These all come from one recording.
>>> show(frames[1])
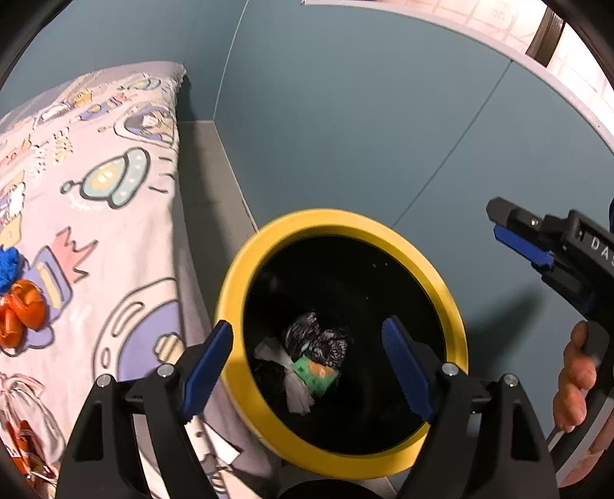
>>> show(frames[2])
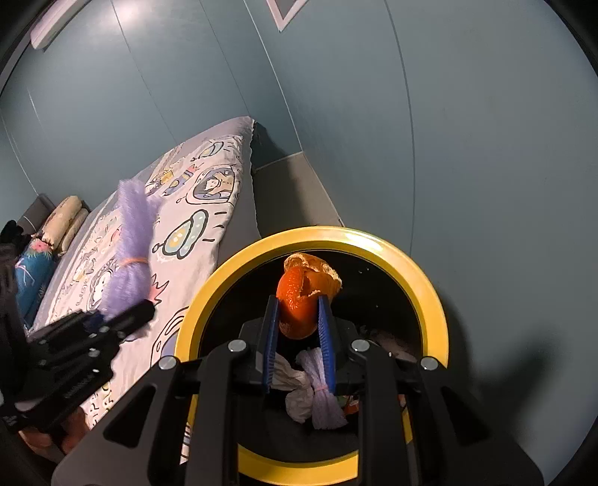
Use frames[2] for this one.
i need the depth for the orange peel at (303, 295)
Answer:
12.3 cm
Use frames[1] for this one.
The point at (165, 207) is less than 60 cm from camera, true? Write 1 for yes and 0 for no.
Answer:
1
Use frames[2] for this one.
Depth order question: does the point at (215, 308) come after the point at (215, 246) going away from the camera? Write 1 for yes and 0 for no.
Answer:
0
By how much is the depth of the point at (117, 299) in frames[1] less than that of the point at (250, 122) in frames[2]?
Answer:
119.5 cm
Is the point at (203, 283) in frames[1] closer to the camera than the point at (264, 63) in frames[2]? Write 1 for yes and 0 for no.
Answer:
1
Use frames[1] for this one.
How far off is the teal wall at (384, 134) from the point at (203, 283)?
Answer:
69.4 cm
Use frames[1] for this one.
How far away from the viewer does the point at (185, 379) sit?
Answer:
6.6 cm
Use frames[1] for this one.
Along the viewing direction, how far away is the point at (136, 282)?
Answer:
20.2 cm
